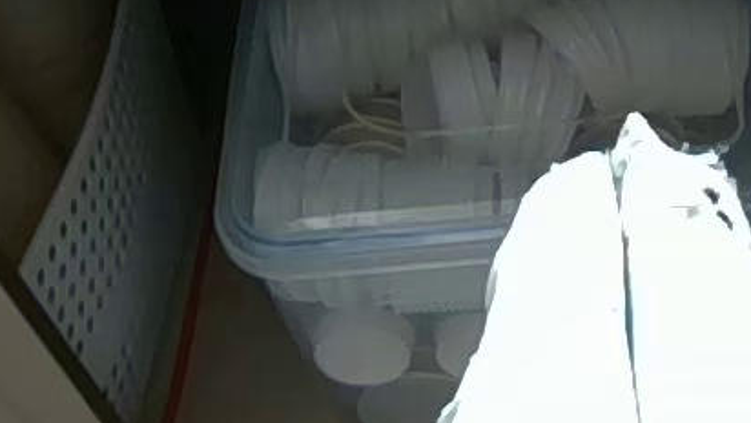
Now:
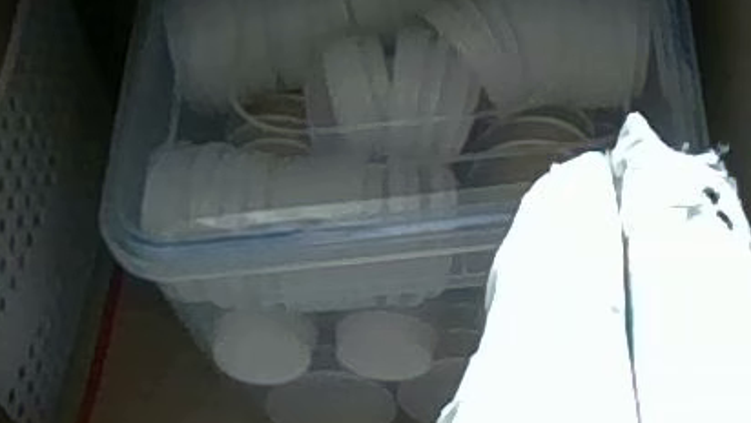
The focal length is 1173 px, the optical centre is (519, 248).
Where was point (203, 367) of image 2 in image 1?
[302, 367]
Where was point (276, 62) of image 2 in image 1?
[376, 66]
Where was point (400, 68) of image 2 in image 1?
[506, 72]
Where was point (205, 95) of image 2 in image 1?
[306, 97]
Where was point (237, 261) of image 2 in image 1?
[351, 261]
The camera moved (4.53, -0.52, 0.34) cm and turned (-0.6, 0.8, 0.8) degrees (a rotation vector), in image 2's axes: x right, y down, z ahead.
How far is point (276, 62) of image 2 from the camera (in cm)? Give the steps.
Same point in image 1: (376, 66)
Lens distortion: small
Without the rotation = (376, 66) rotated by (0.6, -0.8, -0.8) degrees = (356, 55)
Shift in x = 356 - 276 = 80 px
Pixels from centre = 356 - 519 = -163 px
Depth = (focal length × move right - pixels from centre × move ahead) / shift = (1173 × 4.53 - (-163) × 0.34) / 80 = (5313.69 - (-55.42)) / 80 = 5369.11 / 80 = 67.1 cm
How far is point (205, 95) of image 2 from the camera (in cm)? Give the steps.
Same point in image 1: (306, 97)
Lens distortion: small
Without the rotation = (306, 97) rotated by (0.6, -0.8, -0.8) degrees = (287, 87)
Shift in x = 287 - 205 = 82 px
Pixels from centre = 287 - 519 = -232 px
Depth = (focal length × move right - pixels from centre × move ahead) / shift = (1173 × 4.53 - (-232) × 0.34) / 82 = (5313.69 - (-78.88)) / 82 = 5392.57 / 82 = 65.8 cm
